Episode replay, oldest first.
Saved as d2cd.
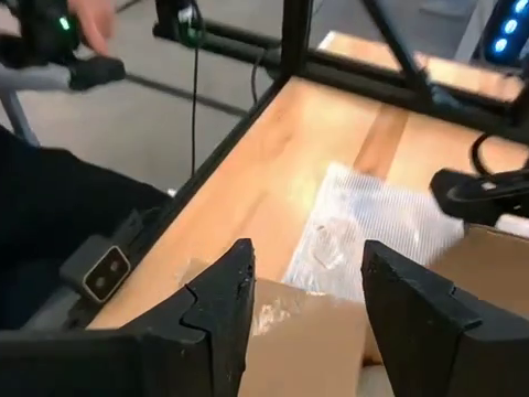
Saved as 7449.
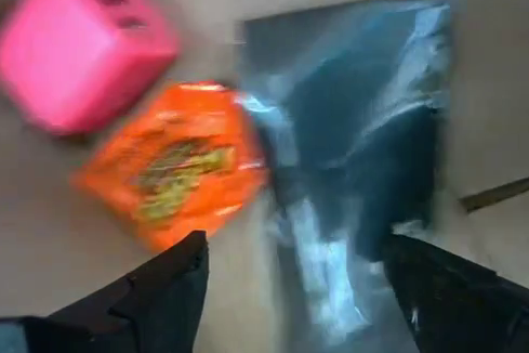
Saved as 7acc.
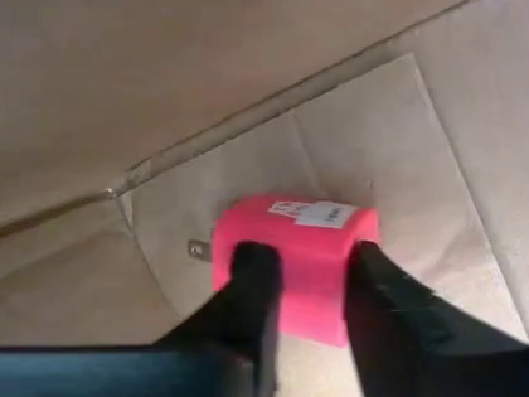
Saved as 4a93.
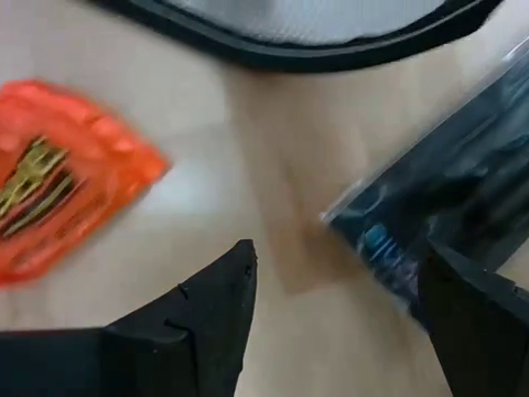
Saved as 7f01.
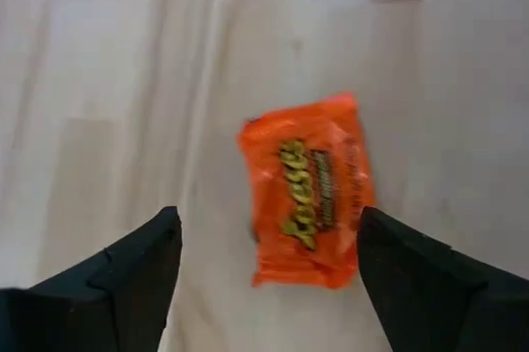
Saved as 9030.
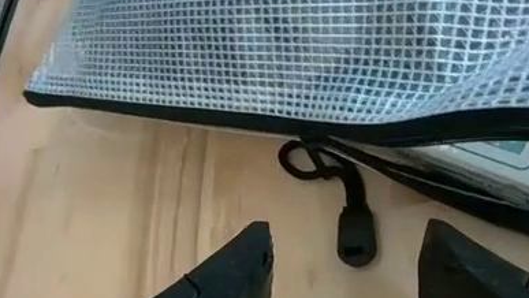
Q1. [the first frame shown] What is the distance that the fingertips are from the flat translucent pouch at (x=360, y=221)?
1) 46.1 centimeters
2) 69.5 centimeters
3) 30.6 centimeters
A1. 3) 30.6 centimeters

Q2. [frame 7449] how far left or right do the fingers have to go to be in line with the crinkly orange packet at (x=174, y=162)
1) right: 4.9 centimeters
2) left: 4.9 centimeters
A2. 2) left: 4.9 centimeters

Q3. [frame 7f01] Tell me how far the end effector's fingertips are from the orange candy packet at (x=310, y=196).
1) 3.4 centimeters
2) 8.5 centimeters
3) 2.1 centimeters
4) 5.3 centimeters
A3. 3) 2.1 centimeters

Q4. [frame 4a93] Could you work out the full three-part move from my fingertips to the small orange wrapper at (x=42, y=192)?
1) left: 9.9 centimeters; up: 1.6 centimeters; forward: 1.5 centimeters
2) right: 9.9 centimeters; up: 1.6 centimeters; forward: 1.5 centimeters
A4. 1) left: 9.9 centimeters; up: 1.6 centimeters; forward: 1.5 centimeters

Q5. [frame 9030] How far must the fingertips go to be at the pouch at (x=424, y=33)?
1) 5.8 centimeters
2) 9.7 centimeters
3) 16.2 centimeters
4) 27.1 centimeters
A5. 1) 5.8 centimeters

